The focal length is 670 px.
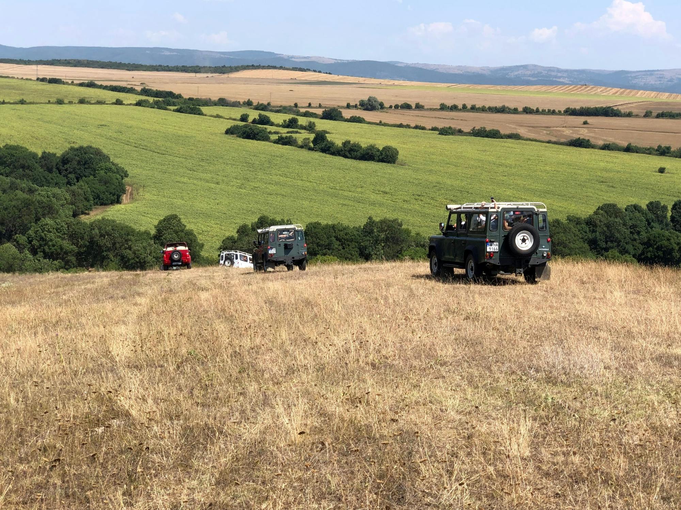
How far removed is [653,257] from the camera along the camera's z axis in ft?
160

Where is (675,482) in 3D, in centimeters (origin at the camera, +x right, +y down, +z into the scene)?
(278, 189, 557)

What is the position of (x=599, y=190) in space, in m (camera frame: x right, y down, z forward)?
(30.07, -7.49, 78.00)

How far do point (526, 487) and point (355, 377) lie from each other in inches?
139

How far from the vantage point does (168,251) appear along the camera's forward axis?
40.9 meters

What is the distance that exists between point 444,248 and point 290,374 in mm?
12339

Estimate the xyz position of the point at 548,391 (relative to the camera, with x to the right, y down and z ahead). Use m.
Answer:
(2.48, 1.64, 8.03)

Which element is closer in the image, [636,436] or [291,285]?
[636,436]

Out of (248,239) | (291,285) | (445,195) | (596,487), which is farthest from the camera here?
(445,195)

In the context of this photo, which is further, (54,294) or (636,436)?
(54,294)

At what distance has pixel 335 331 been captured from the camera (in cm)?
1182

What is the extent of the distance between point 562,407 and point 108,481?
4.77m

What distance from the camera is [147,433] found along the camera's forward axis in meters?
6.96

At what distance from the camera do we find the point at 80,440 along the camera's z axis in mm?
6816

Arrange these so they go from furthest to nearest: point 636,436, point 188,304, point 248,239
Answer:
point 248,239
point 188,304
point 636,436

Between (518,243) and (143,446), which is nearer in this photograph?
(143,446)

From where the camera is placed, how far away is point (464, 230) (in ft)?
64.6

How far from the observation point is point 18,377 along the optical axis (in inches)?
379

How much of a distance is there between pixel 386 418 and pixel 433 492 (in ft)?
5.39

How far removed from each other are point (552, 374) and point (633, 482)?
3.19 metres

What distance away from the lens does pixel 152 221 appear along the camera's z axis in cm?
6838

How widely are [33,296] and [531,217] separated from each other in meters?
17.0

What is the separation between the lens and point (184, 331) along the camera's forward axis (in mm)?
12469
